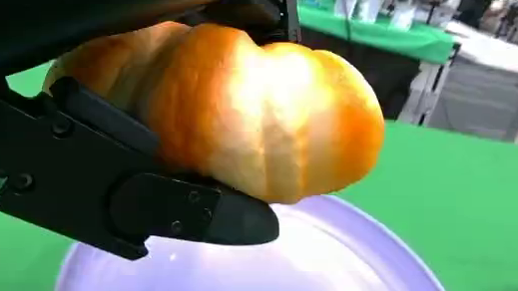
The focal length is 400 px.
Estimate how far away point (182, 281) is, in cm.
21.0
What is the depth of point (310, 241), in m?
0.26
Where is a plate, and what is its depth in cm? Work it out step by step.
Location: (337, 278)
Edge pixels: (62, 267), (426, 267)
Apparent span = 426 - 62 = 364 px
Actual span ~ 19.8 cm
Depth = focal length * actual span / apparent span = 400 * 19.8 / 364 = 21.8 cm
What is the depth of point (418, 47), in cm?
95.2
